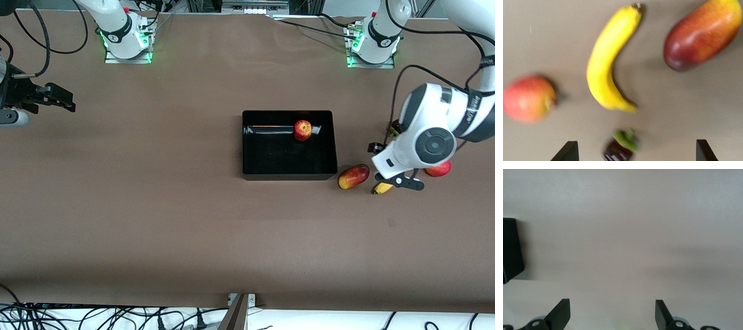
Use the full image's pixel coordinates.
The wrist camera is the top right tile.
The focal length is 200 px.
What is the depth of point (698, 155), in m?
0.142
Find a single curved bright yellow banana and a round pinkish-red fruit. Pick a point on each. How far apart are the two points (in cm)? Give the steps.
Single curved bright yellow banana: pixel (608, 59), depth ≈ 29.8 cm
Round pinkish-red fruit: pixel (528, 98), depth ≈ 31.9 cm
Difference in the image plane ≈ 14.8 cm
Depth difference = 31.9 - 29.8 = 2.1 cm
Total distance = √(difference in the image plane² + depth difference²) = √(14.8² + 2.1²) = 14.9 cm
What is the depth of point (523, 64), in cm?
36.1
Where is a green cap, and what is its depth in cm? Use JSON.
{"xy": [624, 140], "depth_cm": 38.2}
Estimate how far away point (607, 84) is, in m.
0.325
